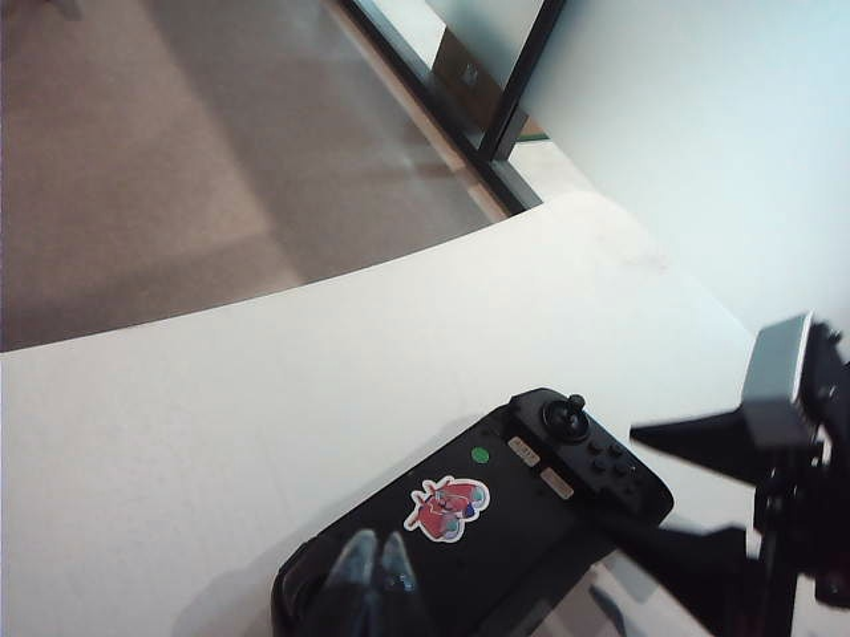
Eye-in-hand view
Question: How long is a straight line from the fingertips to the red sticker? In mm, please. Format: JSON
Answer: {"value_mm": 234}

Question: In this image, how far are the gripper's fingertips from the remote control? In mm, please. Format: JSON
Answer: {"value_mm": 242}

